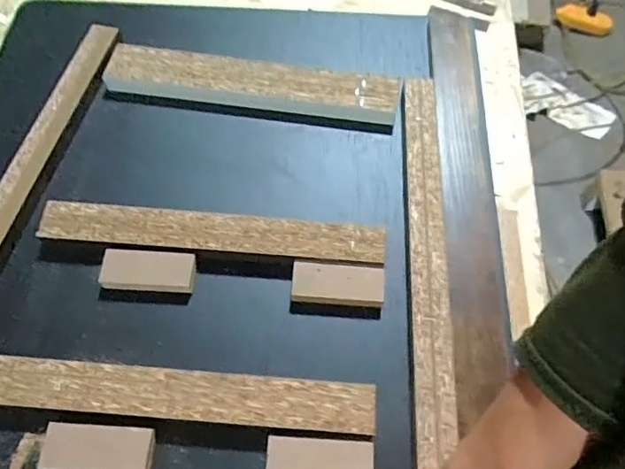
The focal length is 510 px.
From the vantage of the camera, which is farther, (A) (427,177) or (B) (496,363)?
(A) (427,177)

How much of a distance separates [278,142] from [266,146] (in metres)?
0.01

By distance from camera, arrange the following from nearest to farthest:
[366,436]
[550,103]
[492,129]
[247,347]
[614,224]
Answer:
[366,436] → [247,347] → [492,129] → [614,224] → [550,103]

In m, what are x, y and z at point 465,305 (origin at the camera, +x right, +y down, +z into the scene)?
(0.131, 0.061, 0.439)

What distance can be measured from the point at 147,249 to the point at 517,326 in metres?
0.34

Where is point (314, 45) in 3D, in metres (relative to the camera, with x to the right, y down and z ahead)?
(0.002, -0.212, 0.575)

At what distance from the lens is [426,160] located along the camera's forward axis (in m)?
0.50

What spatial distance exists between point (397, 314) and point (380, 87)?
0.799 feet

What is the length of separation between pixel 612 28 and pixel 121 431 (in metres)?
2.35

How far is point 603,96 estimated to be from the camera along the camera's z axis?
1729 mm

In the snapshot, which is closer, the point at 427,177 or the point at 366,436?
the point at 366,436

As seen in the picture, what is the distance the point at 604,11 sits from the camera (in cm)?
202.2

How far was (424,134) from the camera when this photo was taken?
51.4 centimetres

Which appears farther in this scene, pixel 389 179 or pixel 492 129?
pixel 492 129

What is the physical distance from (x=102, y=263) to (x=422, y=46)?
404 mm

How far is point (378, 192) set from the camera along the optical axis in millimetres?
502

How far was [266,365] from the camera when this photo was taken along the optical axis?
44.2 centimetres

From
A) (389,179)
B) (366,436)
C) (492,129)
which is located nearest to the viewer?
(366,436)

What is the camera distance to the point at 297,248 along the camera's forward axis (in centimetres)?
45.4

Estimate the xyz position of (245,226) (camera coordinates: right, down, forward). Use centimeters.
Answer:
(-6.0, -0.8, 46.1)

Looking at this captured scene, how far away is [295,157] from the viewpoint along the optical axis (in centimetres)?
52.4

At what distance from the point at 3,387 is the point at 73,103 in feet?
0.95

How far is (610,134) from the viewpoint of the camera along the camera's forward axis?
1582mm
